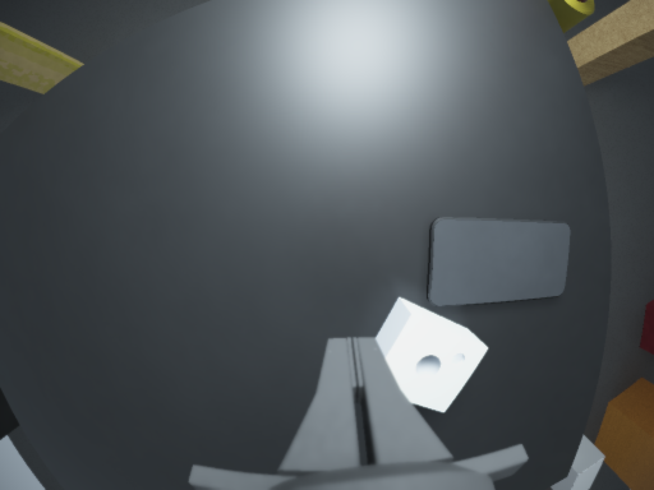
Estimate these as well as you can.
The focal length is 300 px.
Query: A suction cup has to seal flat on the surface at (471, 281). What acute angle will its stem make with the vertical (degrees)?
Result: 0 deg
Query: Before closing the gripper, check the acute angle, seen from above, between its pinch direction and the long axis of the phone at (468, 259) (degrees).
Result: 0 deg
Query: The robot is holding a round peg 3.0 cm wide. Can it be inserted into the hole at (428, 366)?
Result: no
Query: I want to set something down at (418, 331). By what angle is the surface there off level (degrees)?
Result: 0 deg
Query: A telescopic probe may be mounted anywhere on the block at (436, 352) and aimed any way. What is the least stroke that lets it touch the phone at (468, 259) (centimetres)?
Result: 0.7 cm
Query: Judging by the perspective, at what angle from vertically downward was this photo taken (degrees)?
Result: 7 deg
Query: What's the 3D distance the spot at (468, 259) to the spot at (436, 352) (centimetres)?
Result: 8.3 cm
